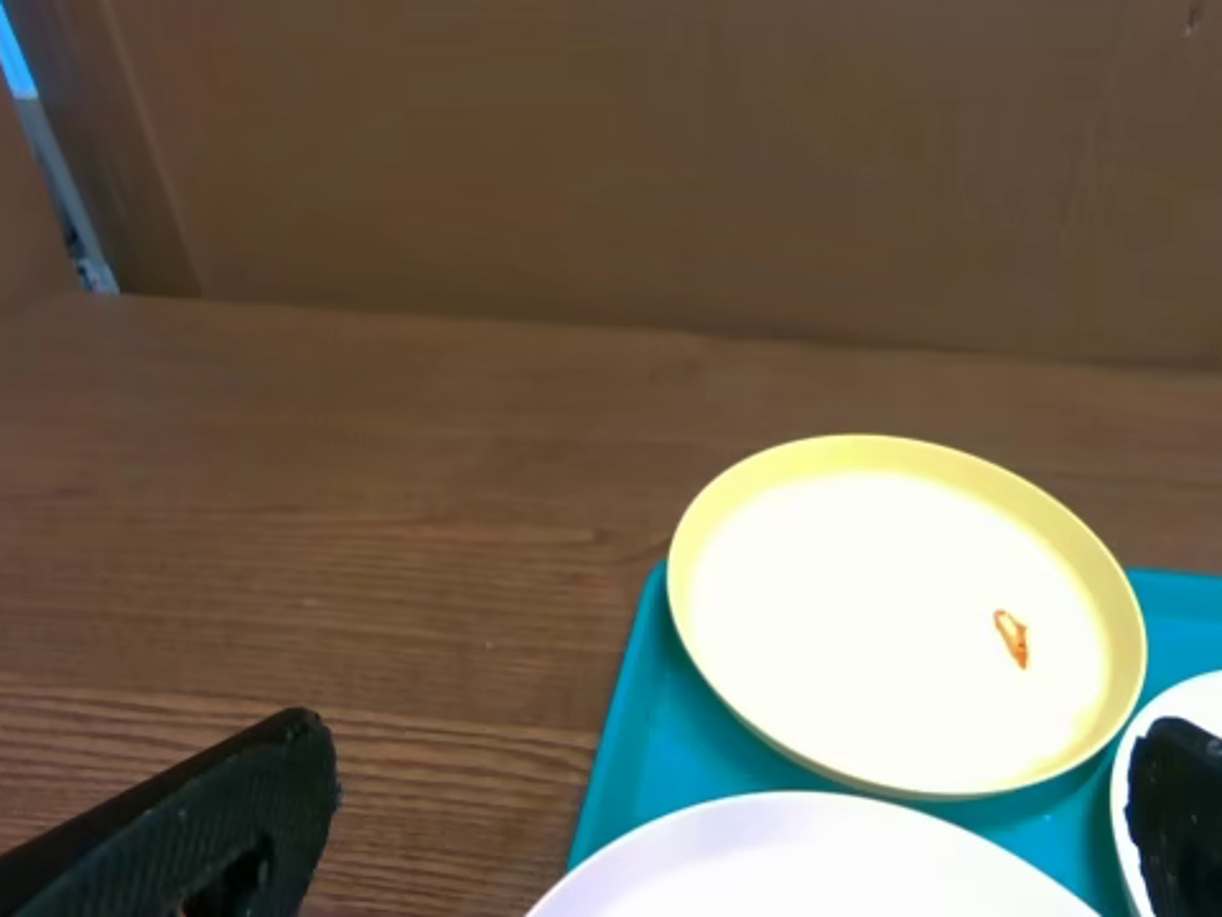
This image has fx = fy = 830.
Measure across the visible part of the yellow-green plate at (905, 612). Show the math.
Actual span ≈ 17.9 cm
Edges: (676, 540), (1137, 694)
Span in the image = √((1137 − 676)² + (694 − 540)²) = 486 px
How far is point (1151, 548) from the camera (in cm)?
40.9
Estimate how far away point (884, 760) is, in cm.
28.4
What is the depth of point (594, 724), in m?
0.298
